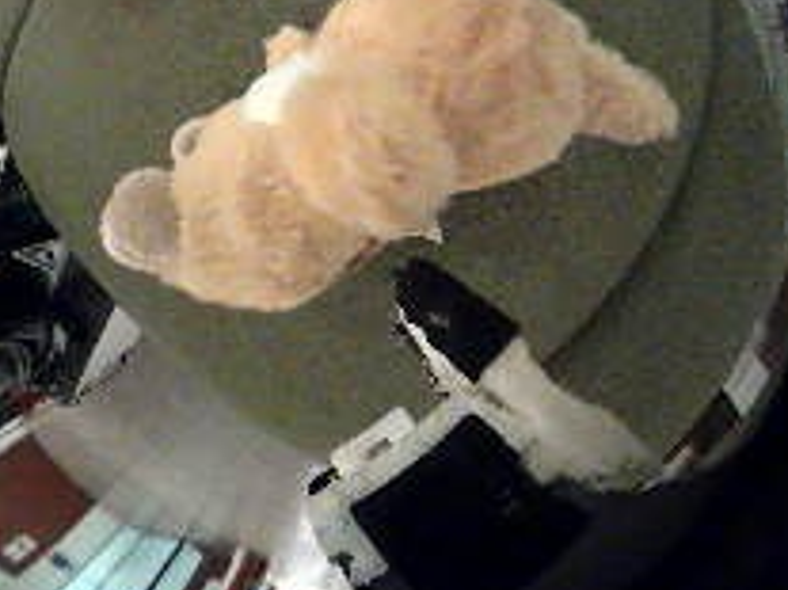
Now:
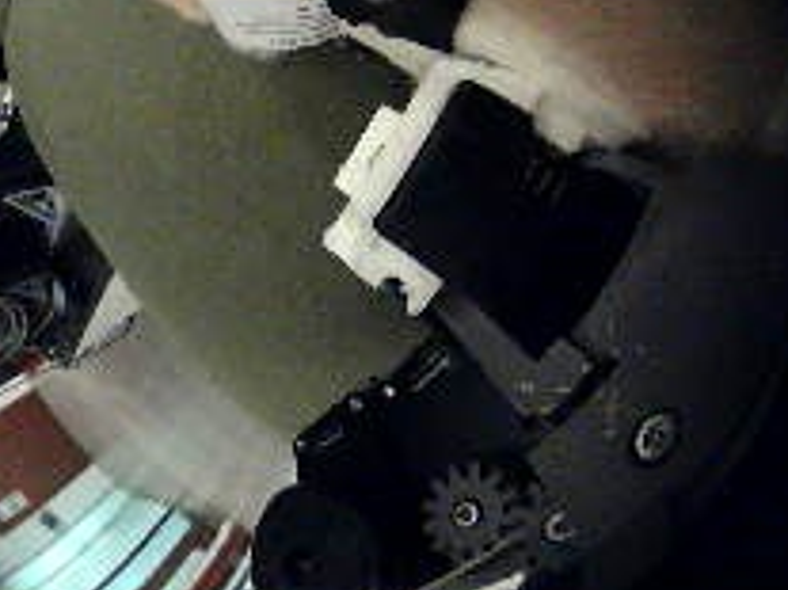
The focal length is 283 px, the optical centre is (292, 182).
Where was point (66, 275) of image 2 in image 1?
[66, 318]
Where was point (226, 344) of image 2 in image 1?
[216, 360]
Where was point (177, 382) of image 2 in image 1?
[174, 414]
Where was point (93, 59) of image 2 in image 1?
[99, 155]
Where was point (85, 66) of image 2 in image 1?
[92, 159]
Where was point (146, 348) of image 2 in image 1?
[140, 381]
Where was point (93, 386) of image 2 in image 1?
[91, 424]
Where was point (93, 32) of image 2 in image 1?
[96, 133]
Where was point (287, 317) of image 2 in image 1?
[255, 337]
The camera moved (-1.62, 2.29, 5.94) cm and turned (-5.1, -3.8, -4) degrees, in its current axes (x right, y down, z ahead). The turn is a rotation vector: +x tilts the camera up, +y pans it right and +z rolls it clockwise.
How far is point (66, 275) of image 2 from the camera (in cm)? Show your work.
Same point in image 1: (66, 318)
Lens distortion: too large to triangulate
Depth ≈ 39.0 cm
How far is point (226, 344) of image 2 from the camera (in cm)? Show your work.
Same point in image 1: (216, 360)
Lens distortion: too large to triangulate
Depth ≈ 13.7 cm
